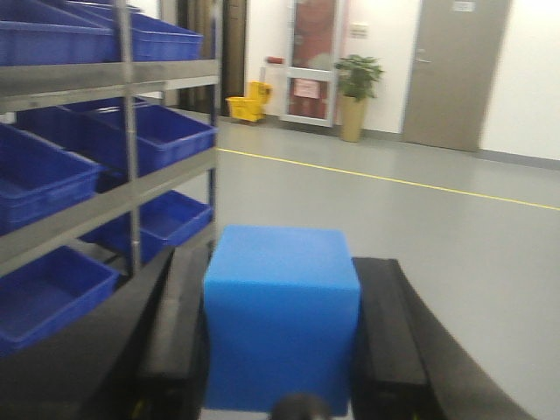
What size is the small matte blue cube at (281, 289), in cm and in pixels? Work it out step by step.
Real size ≈ 4.3 cm
Edges: (276, 400), (285, 227)
Size in the image = √((285 - 276)² + (400 - 227)²) = 173 px
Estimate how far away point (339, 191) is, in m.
3.536
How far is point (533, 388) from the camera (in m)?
1.587
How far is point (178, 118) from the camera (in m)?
2.159
